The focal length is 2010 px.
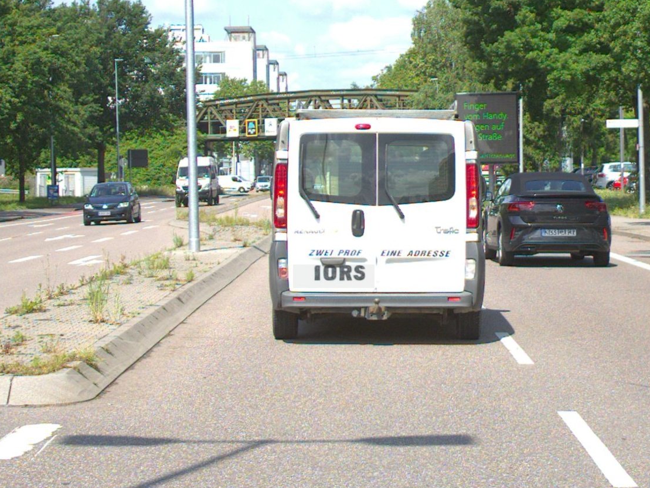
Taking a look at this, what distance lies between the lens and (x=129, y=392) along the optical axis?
44.8 feet

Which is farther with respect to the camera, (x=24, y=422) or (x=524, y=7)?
(x=524, y=7)

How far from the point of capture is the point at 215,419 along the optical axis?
40.0 ft

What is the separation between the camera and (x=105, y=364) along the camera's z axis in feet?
46.0

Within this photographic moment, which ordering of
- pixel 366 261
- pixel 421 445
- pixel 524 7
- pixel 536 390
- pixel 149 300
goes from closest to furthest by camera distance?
pixel 421 445, pixel 536 390, pixel 366 261, pixel 149 300, pixel 524 7

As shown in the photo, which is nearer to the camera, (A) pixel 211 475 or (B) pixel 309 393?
(A) pixel 211 475

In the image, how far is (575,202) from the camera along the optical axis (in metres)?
31.1

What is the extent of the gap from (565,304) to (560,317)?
2056 mm

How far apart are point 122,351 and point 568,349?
155 inches

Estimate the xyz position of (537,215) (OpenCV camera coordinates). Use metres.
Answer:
(3.30, -0.44, 31.05)

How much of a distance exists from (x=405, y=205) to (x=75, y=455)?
6.18 meters

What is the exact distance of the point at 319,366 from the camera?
1543 centimetres

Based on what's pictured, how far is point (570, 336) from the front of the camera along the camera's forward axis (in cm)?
1807

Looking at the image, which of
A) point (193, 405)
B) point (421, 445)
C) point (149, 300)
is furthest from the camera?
point (149, 300)

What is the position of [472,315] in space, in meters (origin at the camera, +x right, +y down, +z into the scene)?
(1.25, 0.60, 17.03)

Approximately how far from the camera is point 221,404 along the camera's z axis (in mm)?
12962

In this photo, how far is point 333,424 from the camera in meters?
12.0

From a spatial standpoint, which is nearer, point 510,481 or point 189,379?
point 510,481

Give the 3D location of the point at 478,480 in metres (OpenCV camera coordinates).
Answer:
(0.76, 1.16, 9.94)

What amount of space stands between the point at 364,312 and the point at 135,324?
2.05 m

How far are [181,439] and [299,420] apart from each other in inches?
41.8

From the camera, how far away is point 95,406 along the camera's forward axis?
42.1 ft

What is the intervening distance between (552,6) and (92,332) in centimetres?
5520
